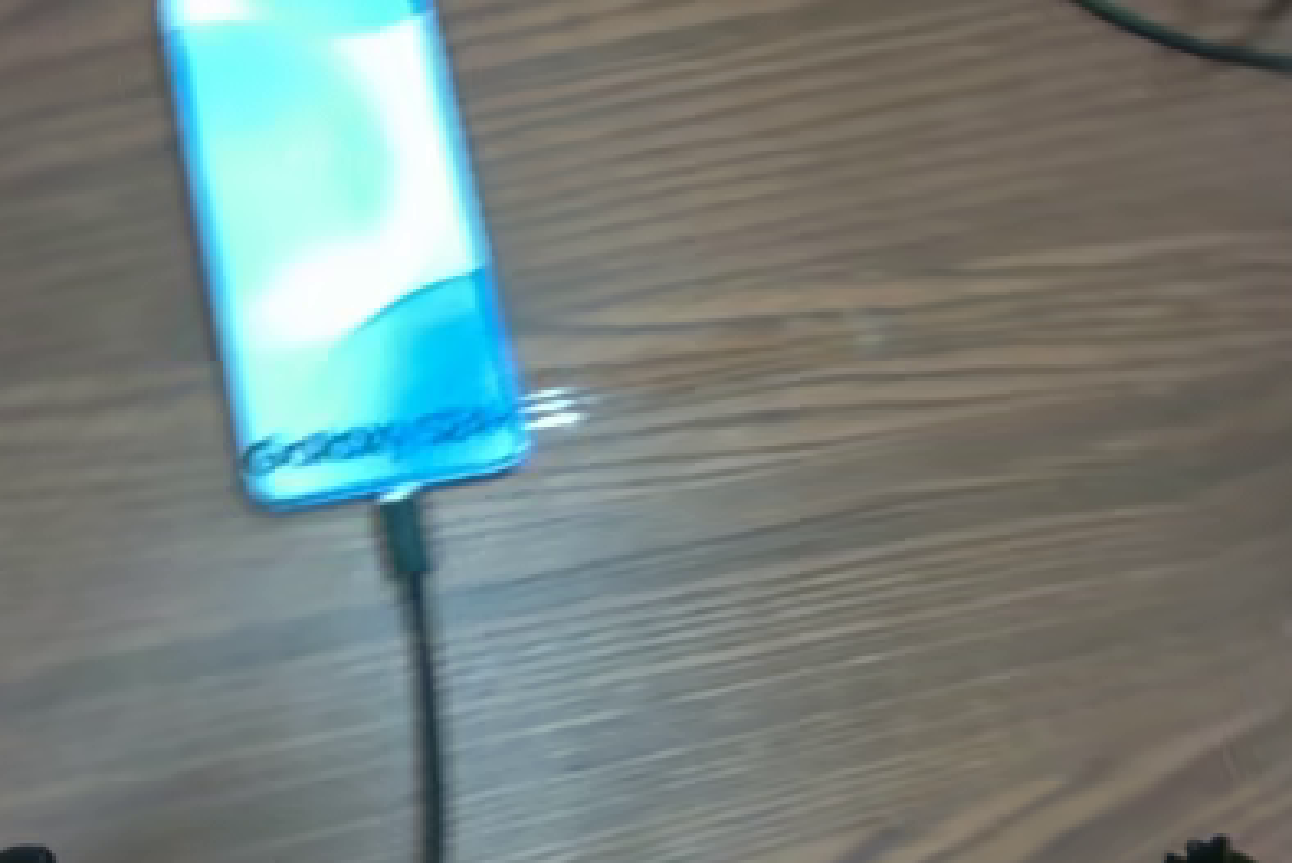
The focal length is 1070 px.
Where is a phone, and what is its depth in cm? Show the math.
Location: (316, 109)
Opposite edges: (203, 249), (477, 199)
Apparent size = √((477 - 203)² + (249 - 199)²) = 279 px
Physical size ≈ 7.6 cm
Distance = focal length · physical size / apparent size = 1070 · 7.6 / 279 = 29.1 cm
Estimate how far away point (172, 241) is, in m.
0.289
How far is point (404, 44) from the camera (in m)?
0.309
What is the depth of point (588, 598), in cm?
29.4
